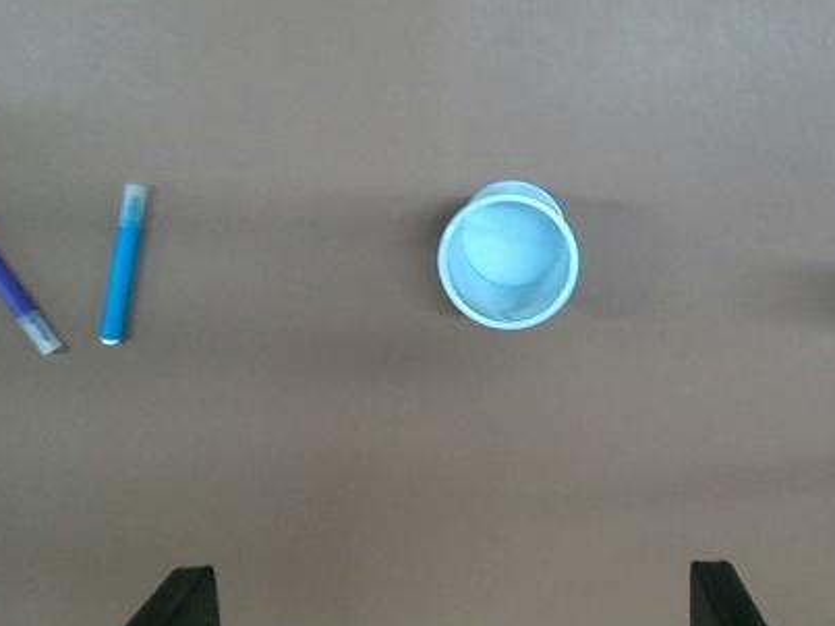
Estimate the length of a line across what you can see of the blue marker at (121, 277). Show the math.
Actual span ≈ 13.2 cm
Opposite edges: (110, 345), (137, 184)
Apparent span = √((137 − 110)² + (345 − 184)²) = 163 px
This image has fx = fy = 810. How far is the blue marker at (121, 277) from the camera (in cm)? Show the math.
Distance = focal length × actual span ÷ apparent span = 810 × 13.2 ÷ 163 = 65.6 cm
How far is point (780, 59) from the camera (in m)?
0.574
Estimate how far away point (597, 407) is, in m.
0.641
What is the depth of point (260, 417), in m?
0.658
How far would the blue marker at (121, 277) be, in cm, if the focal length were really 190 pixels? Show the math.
Distance = focal length × actual span ÷ apparent span = 190 × 13.2 ÷ 163 = 15.4 cm
